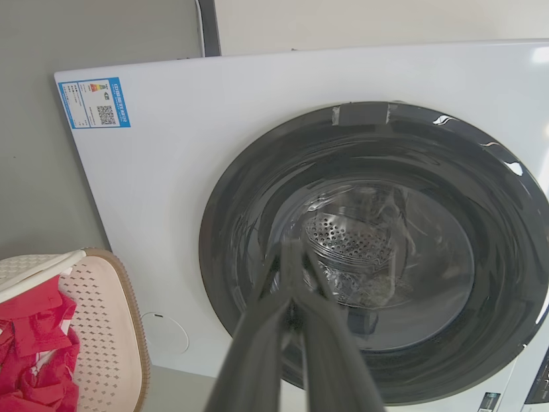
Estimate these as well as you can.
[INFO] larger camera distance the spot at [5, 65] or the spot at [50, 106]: the spot at [50, 106]
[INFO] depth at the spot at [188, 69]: 440 mm
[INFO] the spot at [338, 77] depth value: 404 mm
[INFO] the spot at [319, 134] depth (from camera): 410 mm
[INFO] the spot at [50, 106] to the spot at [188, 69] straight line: 237 mm
